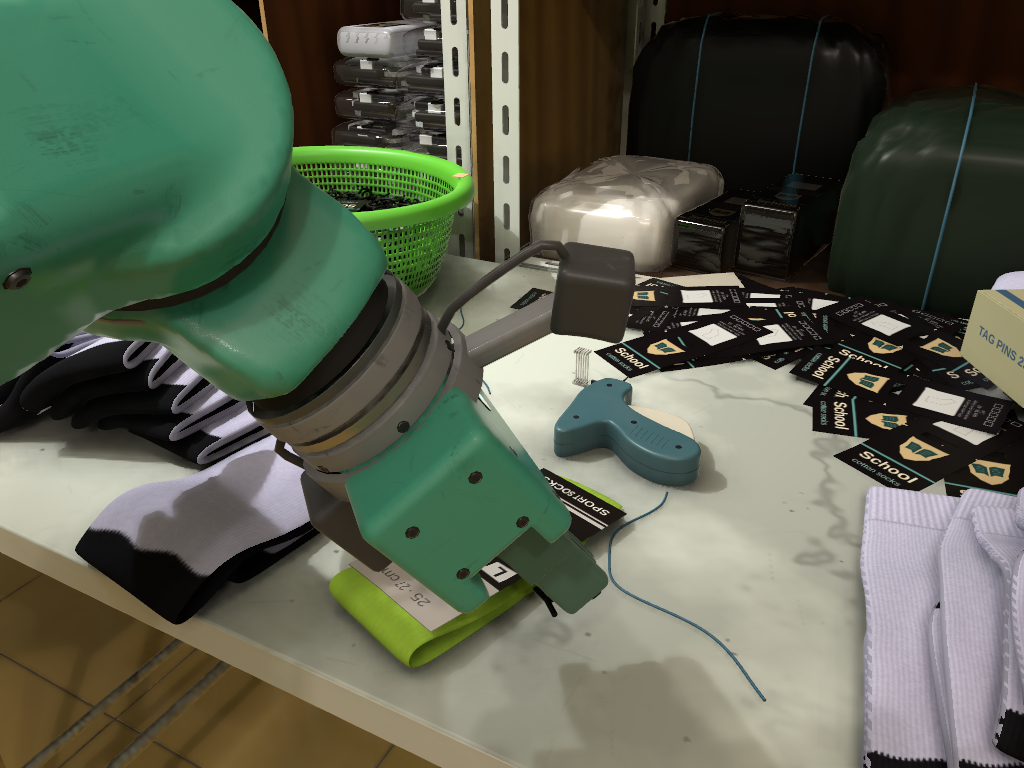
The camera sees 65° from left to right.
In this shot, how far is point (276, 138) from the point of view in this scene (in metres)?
0.195

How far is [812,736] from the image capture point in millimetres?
327

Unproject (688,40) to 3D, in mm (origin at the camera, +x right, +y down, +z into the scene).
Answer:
(207, -402, 941)

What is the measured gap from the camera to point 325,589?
405mm

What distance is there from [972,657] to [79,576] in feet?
1.422

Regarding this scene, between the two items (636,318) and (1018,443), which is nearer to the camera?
(1018,443)

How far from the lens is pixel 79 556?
1.408ft

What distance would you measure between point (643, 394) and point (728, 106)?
51.7cm

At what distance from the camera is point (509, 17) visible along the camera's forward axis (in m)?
0.723

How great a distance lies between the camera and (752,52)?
0.912 metres

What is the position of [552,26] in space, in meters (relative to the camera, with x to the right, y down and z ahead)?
(0.045, -0.397, 0.892)

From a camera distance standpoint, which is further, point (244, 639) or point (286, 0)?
point (286, 0)

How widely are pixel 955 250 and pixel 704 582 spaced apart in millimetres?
439

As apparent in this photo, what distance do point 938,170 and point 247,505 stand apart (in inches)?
23.40

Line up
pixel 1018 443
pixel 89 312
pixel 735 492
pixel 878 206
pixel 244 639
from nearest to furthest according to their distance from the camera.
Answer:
pixel 89 312 < pixel 244 639 < pixel 735 492 < pixel 1018 443 < pixel 878 206

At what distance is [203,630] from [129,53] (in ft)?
0.952

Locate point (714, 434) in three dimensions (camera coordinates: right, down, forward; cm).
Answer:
(13.5, 3.4, 53.4)

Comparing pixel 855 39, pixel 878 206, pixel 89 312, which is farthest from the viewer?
pixel 855 39

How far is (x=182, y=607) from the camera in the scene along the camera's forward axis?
0.379m

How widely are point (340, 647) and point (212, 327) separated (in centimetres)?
20.9

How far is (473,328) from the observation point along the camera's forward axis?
68.9 centimetres

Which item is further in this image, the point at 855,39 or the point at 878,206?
the point at 855,39

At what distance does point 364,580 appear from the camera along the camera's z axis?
0.386 meters
